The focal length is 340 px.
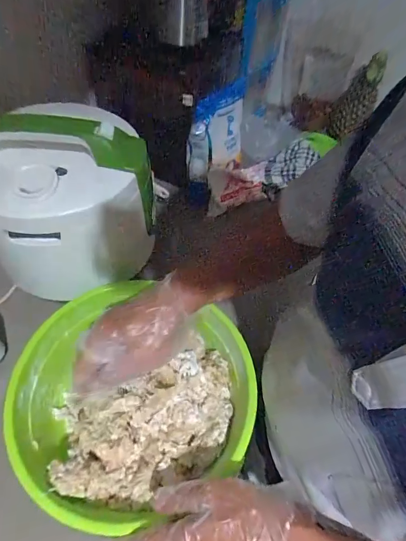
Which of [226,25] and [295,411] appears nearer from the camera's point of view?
[295,411]

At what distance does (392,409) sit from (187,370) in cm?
28.3

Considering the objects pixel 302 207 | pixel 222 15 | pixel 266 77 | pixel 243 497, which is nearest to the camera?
pixel 243 497

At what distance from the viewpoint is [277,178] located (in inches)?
31.56

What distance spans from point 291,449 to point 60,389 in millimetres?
329

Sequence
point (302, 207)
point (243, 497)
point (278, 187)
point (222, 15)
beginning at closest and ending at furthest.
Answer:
point (243, 497) → point (302, 207) → point (222, 15) → point (278, 187)

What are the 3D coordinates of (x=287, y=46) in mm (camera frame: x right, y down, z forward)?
(227, -600, 913)

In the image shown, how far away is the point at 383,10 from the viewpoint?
83.8 cm

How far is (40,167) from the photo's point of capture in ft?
1.459

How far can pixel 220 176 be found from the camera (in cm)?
73.1

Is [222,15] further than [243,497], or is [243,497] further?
[222,15]

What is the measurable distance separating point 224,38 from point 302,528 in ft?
2.760

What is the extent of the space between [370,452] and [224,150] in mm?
600

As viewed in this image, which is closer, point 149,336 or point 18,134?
point 149,336

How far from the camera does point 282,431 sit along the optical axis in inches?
14.17

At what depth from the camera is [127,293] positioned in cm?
51.4

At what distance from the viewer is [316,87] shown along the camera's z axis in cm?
95.5

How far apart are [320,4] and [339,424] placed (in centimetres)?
99.2

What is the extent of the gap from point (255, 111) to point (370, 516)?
99.8 cm

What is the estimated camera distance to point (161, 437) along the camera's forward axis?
0.436 metres

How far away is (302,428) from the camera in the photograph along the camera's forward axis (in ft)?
1.082

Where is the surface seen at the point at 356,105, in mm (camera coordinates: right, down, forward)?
(388, -418, 864)

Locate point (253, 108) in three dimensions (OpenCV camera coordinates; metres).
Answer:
(0.151, -0.483, 1.018)
